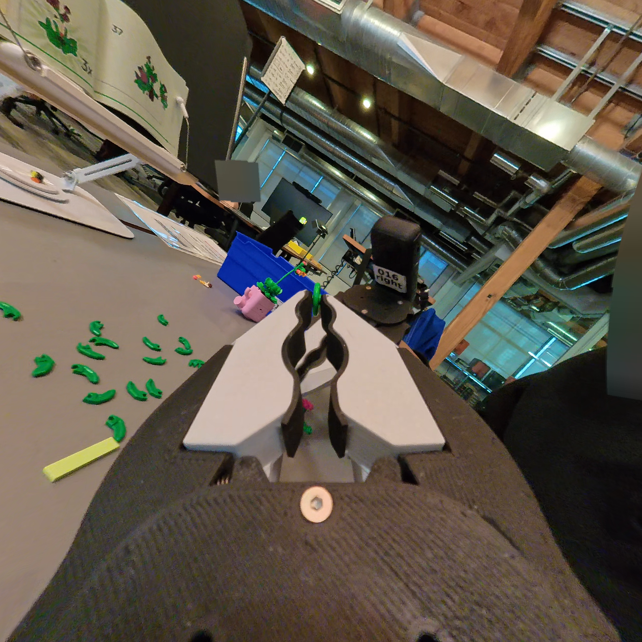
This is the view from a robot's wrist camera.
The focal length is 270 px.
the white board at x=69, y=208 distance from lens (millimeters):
372
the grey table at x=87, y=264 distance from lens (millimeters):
294
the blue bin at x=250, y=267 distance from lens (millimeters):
547
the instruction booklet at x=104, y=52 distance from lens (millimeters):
287
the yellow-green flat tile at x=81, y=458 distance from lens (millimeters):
139
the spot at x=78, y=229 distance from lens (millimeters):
347
